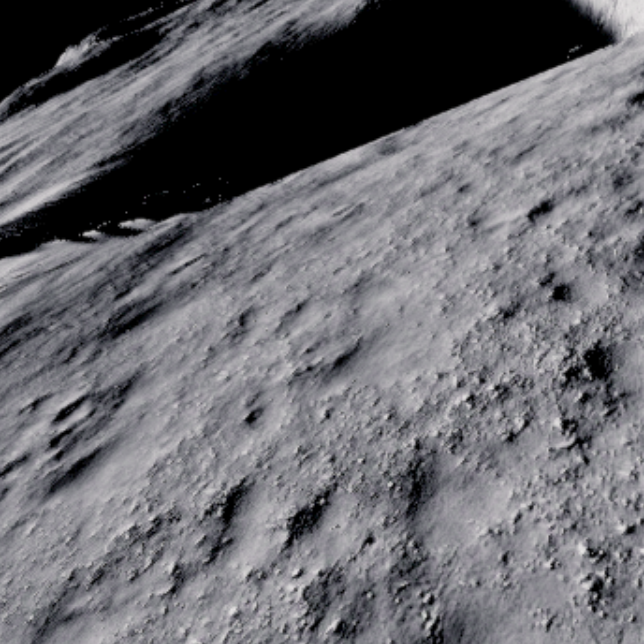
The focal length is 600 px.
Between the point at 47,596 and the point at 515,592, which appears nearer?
the point at 515,592

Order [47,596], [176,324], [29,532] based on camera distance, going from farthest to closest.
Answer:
[176,324], [29,532], [47,596]

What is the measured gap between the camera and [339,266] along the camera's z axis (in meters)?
10.3

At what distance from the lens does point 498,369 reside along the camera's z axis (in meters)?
6.64

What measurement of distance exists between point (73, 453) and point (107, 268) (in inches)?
318

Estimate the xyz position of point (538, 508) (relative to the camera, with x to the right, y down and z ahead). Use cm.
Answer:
(180, 154, 512)

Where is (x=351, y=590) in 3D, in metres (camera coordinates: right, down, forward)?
(0.24, 2.26, 5.23)

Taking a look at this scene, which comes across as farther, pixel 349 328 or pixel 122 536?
pixel 349 328

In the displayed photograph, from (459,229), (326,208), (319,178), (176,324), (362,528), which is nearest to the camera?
(362,528)

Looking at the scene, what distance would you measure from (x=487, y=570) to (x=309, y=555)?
166 centimetres

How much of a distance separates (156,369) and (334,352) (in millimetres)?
3429

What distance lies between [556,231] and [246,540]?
5778mm

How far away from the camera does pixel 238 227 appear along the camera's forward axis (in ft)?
46.9

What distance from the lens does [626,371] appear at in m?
5.89

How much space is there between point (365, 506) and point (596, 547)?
2.05 meters

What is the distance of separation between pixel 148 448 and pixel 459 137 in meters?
9.34

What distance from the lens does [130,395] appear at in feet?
31.5

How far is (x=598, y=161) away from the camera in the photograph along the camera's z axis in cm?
952

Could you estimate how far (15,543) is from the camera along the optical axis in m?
7.70

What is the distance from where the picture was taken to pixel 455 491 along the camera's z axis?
560 cm

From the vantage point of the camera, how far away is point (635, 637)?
13.4 feet

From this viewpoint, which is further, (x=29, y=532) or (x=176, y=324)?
(x=176, y=324)

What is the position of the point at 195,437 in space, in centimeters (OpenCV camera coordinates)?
(-167, 149, 796)
